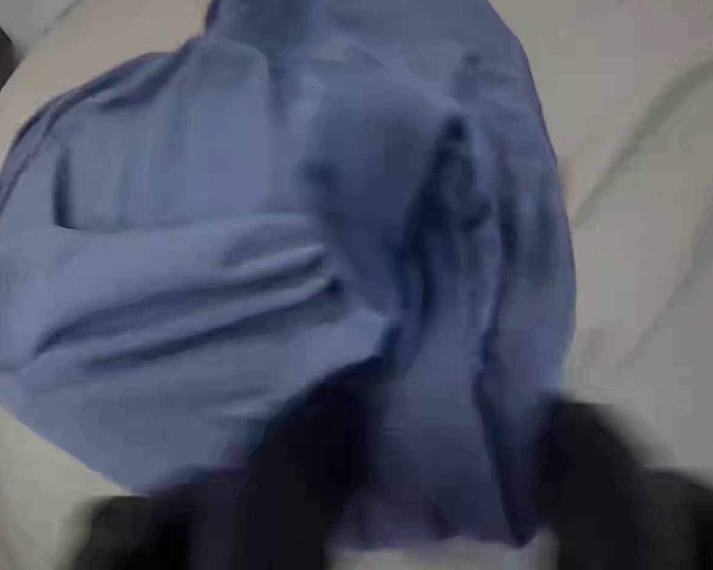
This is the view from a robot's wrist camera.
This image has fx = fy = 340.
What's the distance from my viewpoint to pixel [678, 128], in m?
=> 0.100 m.
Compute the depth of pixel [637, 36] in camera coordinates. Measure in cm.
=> 11.7 cm.
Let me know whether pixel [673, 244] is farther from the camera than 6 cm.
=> Yes.
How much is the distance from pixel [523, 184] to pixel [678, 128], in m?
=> 0.096 m.
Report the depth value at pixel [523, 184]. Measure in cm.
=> 11.4 cm.
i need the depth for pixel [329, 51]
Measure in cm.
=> 15.2 cm.
